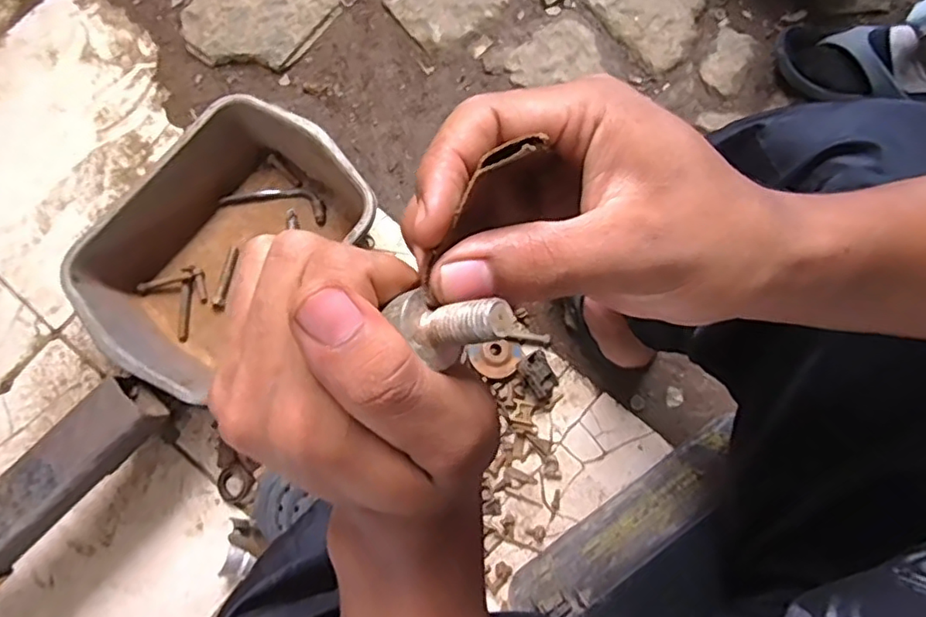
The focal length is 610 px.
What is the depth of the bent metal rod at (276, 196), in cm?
85.8
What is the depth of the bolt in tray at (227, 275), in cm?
82.5
